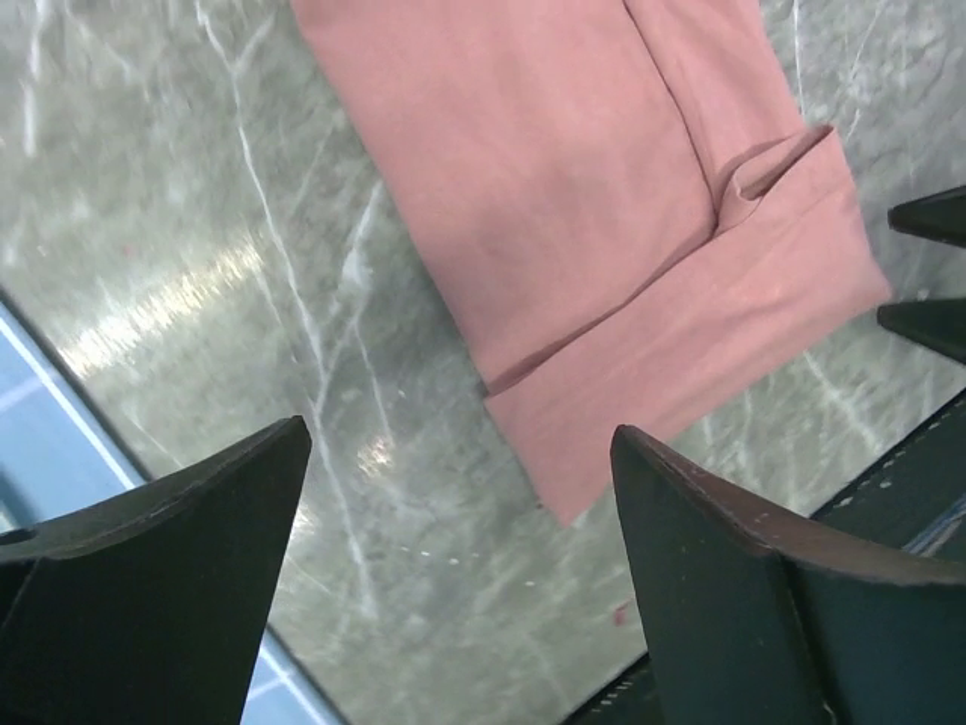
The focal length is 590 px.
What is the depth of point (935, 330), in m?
0.301
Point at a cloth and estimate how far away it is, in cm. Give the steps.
Position in the image: (631, 219)
Endpoints: (426, 263), (785, 86)
Apparent size = √((785 − 426)² + (263 − 86)²) = 400 px
Real size ≈ 20.1 cm
Distance from the camera = focal length × real size ÷ apparent size = 590 × 20.1 ÷ 400 = 29.6 cm
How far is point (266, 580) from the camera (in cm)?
12.3
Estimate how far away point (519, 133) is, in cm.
27.4
